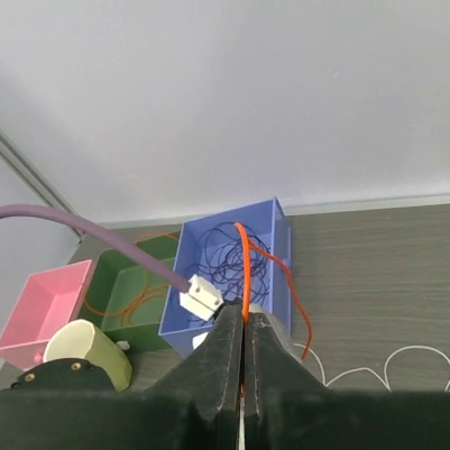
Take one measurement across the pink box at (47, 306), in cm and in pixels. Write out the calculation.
Actual size ≈ 19.4 cm
Edges: (17, 366), (68, 265)
Size in the image = √((68 - 17)² + (366 - 265)²) = 113 px
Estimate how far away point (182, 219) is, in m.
0.90
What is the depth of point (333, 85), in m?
0.59
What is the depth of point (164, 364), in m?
0.66
